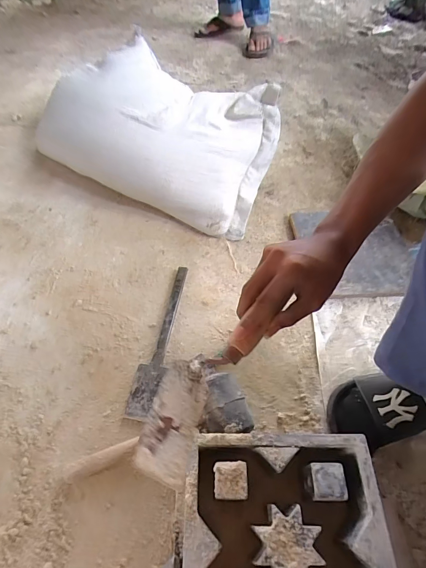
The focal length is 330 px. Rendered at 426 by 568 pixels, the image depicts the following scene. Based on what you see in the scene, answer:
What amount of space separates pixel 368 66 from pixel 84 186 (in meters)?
1.396

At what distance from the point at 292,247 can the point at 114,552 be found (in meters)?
0.483

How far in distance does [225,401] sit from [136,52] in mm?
898

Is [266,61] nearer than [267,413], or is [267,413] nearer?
[267,413]

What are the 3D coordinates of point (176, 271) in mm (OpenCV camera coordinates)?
(-80, -27, 738)

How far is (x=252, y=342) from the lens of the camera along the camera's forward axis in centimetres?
35.4

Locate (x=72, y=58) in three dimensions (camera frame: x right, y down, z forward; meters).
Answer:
(-0.564, -0.903, 1.331)

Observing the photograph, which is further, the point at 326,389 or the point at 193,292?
the point at 193,292

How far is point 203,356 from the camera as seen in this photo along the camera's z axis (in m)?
0.616

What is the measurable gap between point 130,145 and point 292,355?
0.606 m

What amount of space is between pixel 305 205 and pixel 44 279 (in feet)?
2.149

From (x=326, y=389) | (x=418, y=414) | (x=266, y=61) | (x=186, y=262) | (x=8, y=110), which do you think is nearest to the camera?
(x=418, y=414)

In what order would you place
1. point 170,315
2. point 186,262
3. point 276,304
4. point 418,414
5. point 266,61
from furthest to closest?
point 266,61
point 186,262
point 170,315
point 418,414
point 276,304

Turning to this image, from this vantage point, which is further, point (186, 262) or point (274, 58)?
point (274, 58)

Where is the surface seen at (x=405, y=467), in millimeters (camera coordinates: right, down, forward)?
(307, 291, 527)

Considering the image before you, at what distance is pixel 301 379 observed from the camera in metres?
0.609

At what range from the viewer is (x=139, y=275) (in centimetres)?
73.2

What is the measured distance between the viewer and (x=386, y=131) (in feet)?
1.193

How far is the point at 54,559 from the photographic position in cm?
45.9

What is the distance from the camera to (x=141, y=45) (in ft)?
2.862

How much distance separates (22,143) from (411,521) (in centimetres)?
125.8

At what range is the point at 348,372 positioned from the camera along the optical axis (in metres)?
0.612

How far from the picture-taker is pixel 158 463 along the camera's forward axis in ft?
1.001
